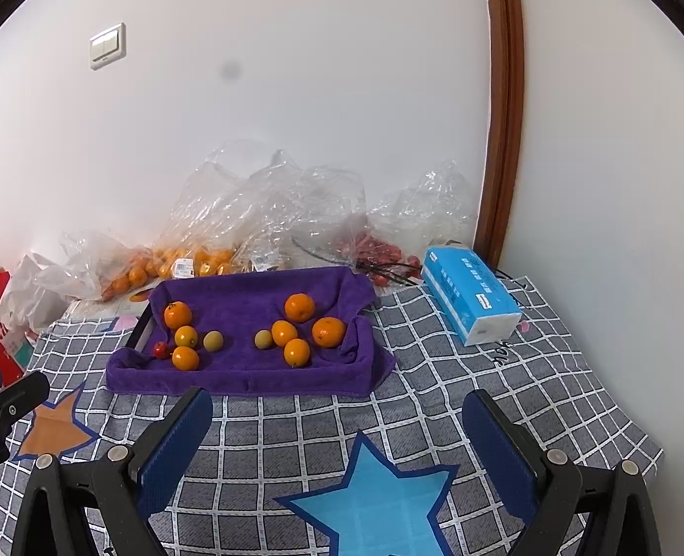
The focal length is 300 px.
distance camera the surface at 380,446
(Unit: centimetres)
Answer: approximately 26.3 cm
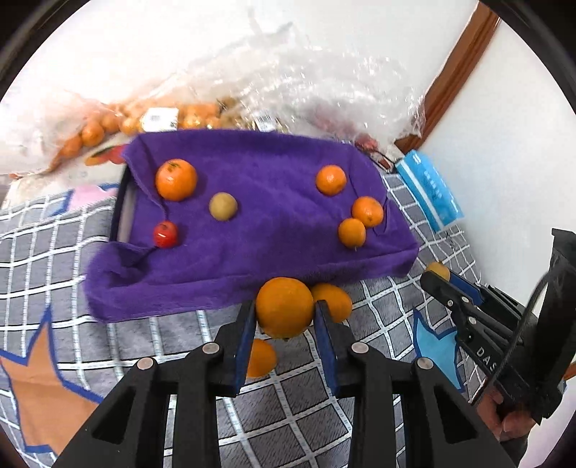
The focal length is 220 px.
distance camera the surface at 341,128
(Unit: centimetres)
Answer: approximately 31.8 cm
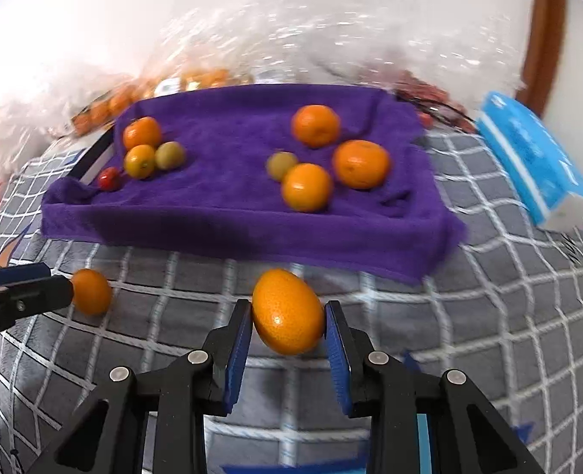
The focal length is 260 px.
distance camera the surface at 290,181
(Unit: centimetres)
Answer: approximately 17.3 cm
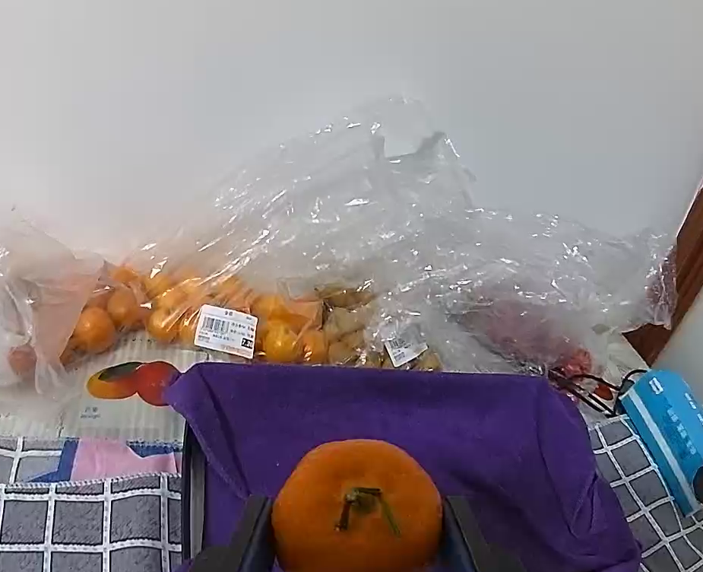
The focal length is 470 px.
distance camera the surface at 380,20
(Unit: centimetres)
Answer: approximately 37.7 cm
